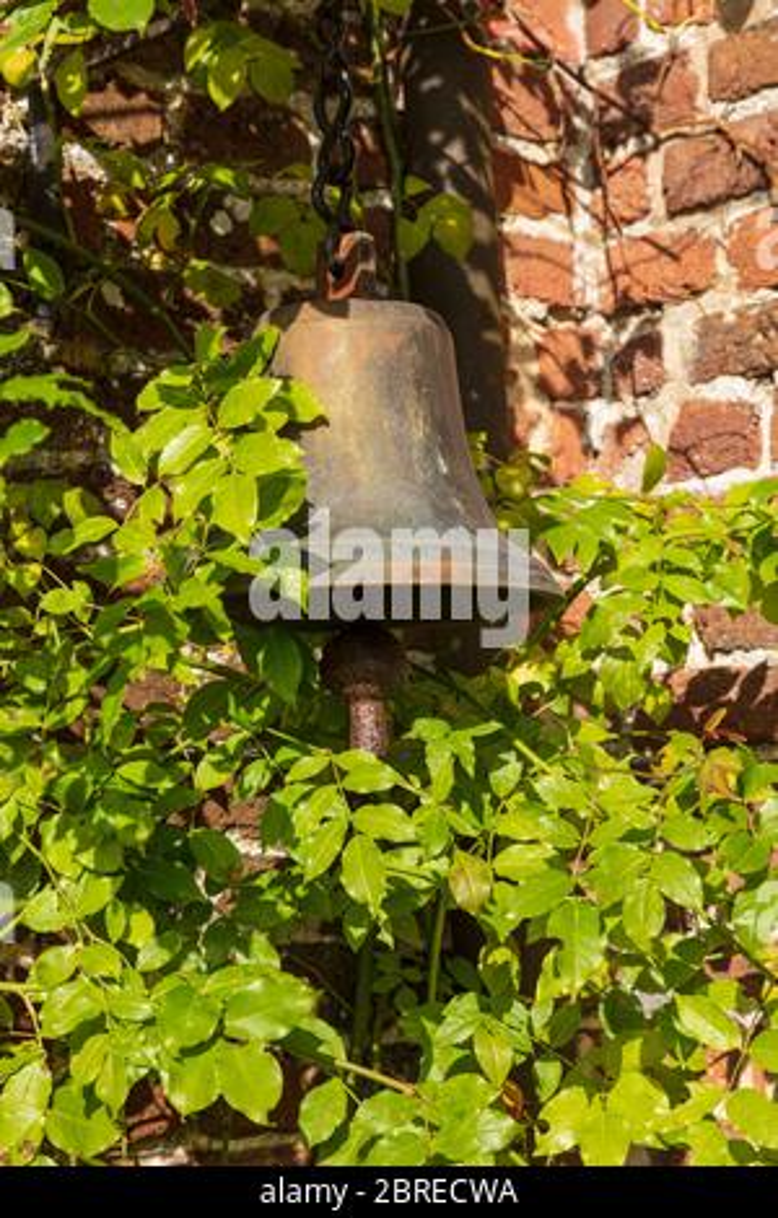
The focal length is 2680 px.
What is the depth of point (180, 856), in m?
2.01
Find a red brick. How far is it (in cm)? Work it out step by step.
Location: (657, 270)
Opposite edges: (605, 286), (714, 255)
Span in the image = √((714 - 605)² + (286 - 255)²) = 113 px
Actual span ≈ 10.6 cm
Depth = focal length × actual span / span in the image = 2680 × 10.6 / 113 = 251.4 cm
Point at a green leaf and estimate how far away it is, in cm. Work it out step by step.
Location: (577, 942)
Opposite edges: (574, 900), (579, 988)
Span in the image = √((579 - 574)² + (988 - 900)²) = 88 px
Actual span ≈ 6.2 cm
Depth = focal length × actual span / span in the image = 2680 × 6.2 / 88 = 188.8 cm
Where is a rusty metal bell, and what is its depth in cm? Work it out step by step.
Location: (392, 436)
Opposite edges: (325, 301), (475, 615)
Span in the image = √((475 - 325)² + (615 - 301)²) = 348 px
Actual span ≈ 25.3 cm
Depth = focal length × actual span / span in the image = 2680 × 25.3 / 348 = 194.8 cm
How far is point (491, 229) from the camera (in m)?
2.45
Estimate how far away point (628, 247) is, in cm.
253.0
